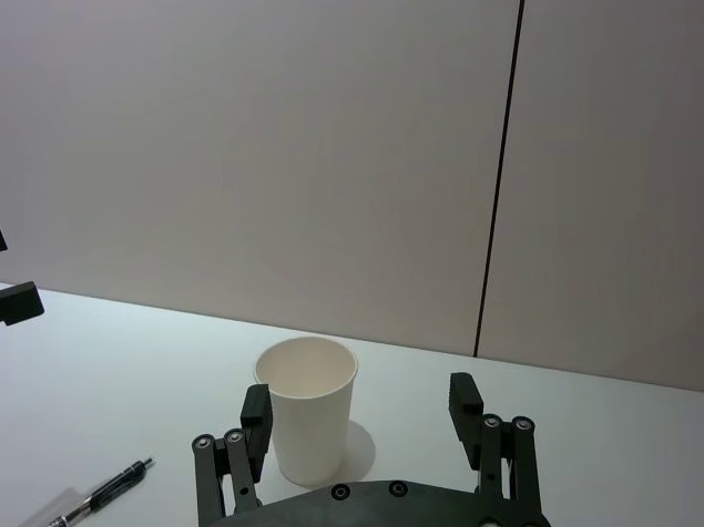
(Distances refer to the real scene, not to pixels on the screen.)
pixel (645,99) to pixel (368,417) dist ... 41.7 centimetres
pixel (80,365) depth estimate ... 54.4 centimetres
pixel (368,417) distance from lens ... 47.2 centimetres
